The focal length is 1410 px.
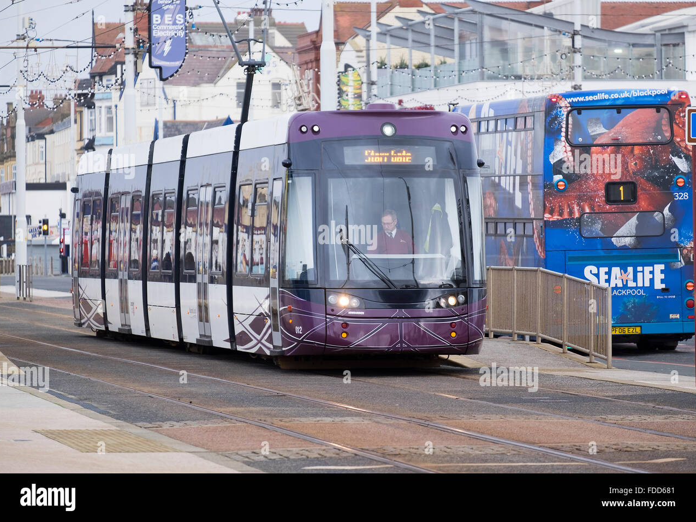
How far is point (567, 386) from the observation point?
1688cm

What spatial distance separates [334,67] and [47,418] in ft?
50.2

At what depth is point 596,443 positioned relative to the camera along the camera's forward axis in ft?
37.0

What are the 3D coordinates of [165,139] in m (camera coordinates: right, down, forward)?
(-2.96, -1.96, 22.73)

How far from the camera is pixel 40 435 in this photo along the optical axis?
1134 centimetres

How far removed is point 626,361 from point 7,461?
14.9 meters

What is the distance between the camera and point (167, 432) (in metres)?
11.9

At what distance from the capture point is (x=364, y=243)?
683 inches

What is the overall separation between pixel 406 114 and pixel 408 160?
0.66 meters

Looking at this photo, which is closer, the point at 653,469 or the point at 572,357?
the point at 653,469

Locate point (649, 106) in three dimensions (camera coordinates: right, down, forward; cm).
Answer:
(515, -264, 2406)

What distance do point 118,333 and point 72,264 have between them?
180cm

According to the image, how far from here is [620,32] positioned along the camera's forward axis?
61815mm

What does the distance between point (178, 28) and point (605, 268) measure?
15.8 metres

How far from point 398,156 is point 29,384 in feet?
17.5

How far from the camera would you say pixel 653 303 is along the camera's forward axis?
24001mm

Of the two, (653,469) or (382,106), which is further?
(382,106)

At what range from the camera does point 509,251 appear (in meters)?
25.1

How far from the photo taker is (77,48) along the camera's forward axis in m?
41.2

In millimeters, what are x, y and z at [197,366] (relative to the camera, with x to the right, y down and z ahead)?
(-2107, 1477, 19671)
